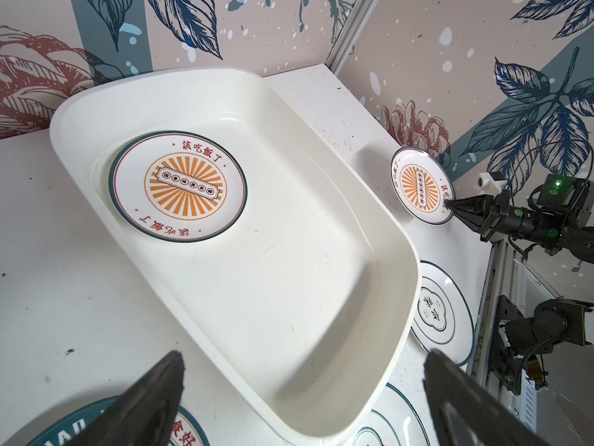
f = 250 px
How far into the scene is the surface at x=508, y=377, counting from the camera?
It's roughly 0.478 meters from the lens.
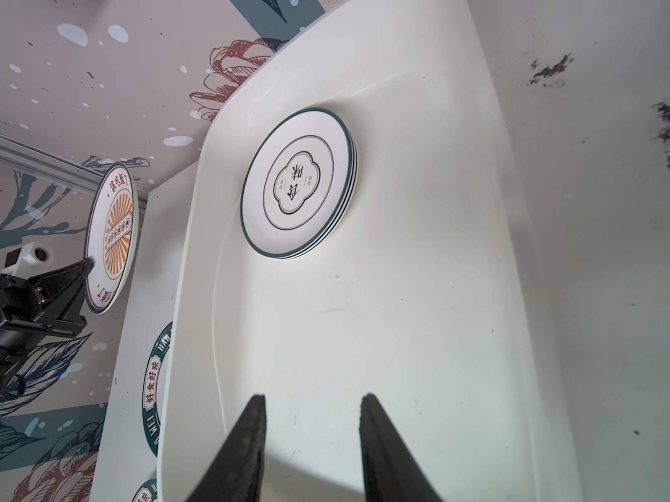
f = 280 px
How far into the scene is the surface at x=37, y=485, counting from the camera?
It's roughly 0.492 meters from the lens.
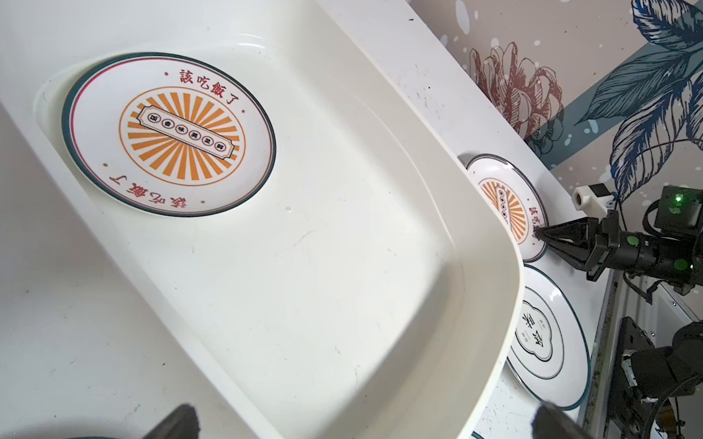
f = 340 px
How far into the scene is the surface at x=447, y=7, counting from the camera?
It's roughly 0.751 meters from the lens.
